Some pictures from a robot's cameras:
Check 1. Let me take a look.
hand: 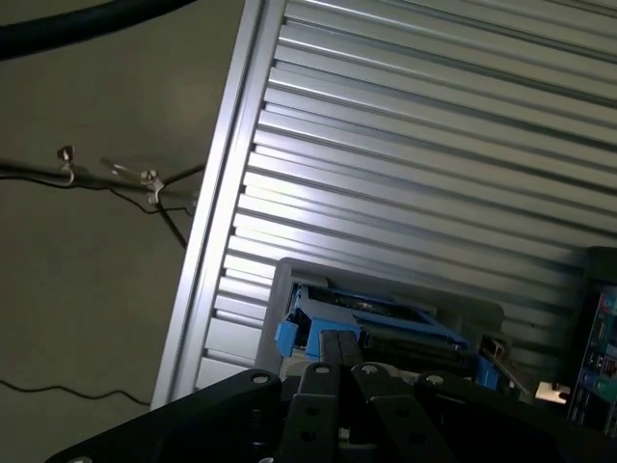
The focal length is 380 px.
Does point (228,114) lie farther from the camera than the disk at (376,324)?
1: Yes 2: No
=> 1
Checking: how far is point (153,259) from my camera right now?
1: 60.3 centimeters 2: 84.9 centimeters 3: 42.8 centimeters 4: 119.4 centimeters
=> 4
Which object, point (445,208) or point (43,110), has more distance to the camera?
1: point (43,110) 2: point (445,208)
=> 1
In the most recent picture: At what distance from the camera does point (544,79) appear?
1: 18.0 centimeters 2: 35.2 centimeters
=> 2
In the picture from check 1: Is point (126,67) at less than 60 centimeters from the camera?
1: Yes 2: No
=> 2
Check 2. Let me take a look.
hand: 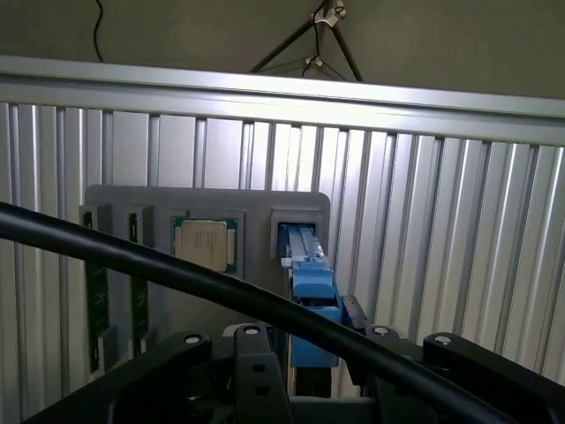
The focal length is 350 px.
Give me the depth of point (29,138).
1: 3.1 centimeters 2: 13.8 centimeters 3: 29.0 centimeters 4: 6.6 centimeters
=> 3
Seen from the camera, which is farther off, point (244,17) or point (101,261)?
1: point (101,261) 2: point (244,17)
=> 2
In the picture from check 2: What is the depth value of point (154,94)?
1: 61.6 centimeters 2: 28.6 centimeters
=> 2
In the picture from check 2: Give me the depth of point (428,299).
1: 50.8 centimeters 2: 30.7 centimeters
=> 2
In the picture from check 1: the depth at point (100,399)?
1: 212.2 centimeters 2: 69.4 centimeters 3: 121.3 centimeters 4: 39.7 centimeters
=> 3
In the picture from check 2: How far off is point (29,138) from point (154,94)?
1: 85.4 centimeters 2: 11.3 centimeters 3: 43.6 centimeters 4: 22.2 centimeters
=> 2
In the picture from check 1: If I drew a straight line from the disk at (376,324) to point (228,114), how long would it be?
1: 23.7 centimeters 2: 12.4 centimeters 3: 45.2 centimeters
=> 1
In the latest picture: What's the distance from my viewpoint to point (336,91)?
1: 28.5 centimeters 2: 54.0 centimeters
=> 1
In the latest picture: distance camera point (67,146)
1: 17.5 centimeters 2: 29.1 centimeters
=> 2
